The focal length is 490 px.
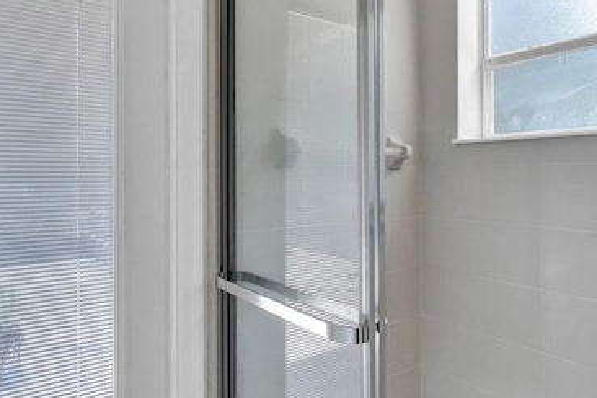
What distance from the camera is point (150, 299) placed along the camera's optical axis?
50.0 inches

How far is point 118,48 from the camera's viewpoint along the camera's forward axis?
3.92 feet

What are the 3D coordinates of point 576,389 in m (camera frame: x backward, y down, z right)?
(-1.30, 0.54, 0.79)

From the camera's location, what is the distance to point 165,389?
4.25 ft

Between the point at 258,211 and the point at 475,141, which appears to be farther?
the point at 475,141

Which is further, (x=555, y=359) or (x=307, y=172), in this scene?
(x=555, y=359)

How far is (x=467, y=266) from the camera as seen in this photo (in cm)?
162

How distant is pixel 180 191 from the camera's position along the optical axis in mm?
1228

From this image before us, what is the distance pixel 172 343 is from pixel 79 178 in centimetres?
43

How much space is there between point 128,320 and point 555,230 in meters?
1.15

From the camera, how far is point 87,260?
3.93ft

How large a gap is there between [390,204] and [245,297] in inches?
30.0

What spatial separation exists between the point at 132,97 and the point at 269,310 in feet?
1.94

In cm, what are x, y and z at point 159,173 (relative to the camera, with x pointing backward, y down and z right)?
(-125, -6, -32)

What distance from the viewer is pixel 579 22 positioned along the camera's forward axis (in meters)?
1.34

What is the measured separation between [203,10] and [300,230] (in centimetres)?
61

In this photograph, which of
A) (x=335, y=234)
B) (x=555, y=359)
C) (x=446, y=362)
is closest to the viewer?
(x=335, y=234)

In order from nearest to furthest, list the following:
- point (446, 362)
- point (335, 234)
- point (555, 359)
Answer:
point (335, 234), point (555, 359), point (446, 362)

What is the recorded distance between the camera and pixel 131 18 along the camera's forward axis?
1211 millimetres

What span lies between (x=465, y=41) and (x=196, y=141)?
1.01 meters

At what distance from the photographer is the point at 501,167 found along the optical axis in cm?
149

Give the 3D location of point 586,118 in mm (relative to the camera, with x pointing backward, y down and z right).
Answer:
(-1308, -236, 844)

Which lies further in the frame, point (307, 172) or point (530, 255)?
point (530, 255)
